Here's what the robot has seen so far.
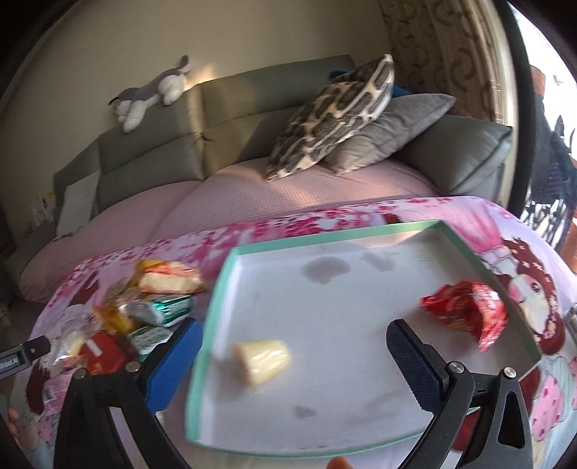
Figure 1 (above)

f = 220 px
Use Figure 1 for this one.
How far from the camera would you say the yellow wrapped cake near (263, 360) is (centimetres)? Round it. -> 15 cm
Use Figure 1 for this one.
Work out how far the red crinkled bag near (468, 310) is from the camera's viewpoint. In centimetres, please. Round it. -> 13 cm
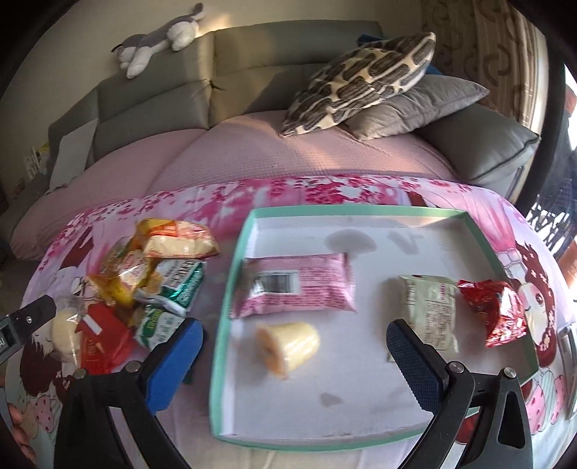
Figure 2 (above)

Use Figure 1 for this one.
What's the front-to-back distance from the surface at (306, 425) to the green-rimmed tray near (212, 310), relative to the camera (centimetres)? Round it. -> 7 cm
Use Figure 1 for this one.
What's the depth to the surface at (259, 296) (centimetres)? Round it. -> 24 cm
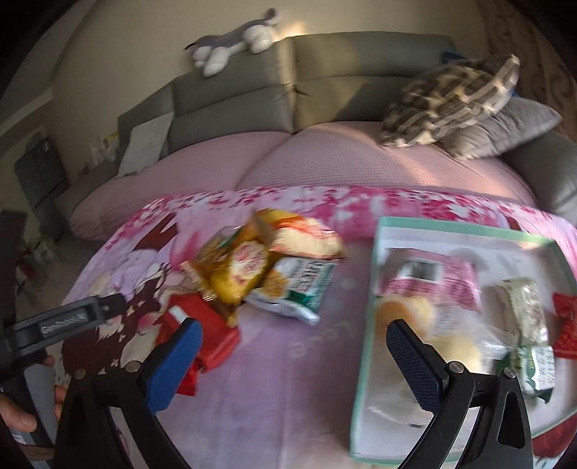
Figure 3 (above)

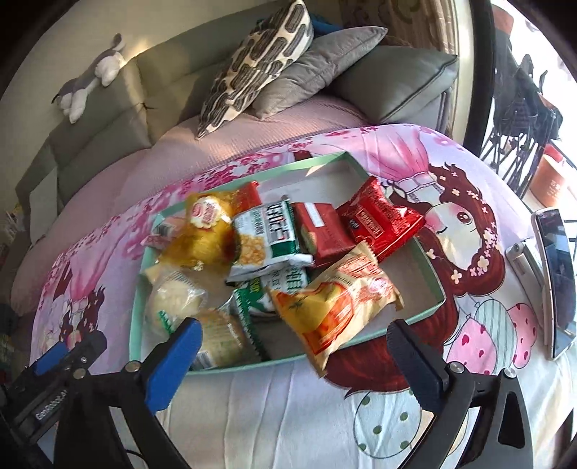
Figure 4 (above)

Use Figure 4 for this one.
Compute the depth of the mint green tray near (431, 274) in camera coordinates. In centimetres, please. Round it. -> 16 cm
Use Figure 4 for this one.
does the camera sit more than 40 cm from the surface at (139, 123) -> yep
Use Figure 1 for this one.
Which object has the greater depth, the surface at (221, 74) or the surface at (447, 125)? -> the surface at (221, 74)
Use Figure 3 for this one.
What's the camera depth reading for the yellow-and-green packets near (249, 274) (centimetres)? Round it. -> 20 cm
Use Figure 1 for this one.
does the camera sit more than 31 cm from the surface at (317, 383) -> nope
